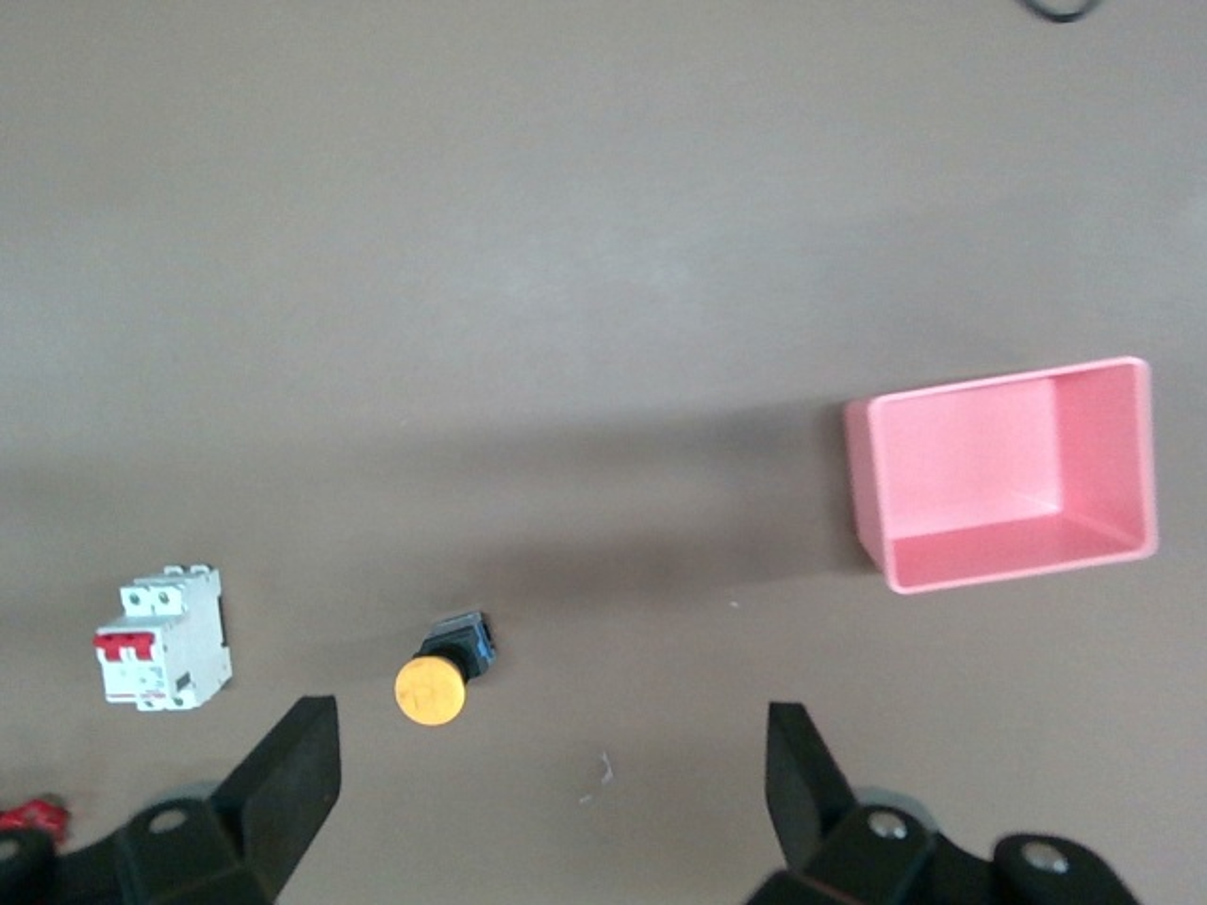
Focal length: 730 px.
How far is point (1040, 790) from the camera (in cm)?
48.9
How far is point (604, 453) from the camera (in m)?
0.456
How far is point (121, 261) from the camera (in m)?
0.439
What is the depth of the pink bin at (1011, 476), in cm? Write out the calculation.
Real size ≈ 12.2 cm
Edges: (992, 379), (1022, 575)
Size in pixels = √((1022 - 992)² + (575 - 379)²) = 198 px
Distance = focal length × real size / size in pixels = 730 × 12.2 / 198 = 45.0 cm
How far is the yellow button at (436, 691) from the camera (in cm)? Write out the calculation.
Real size ≈ 3.8 cm
Edges: (395, 691), (464, 691)
Size in pixels = 464 - 395 = 69 px
Distance = focal length × real size / size in pixels = 730 × 3.8 / 69 = 40.2 cm
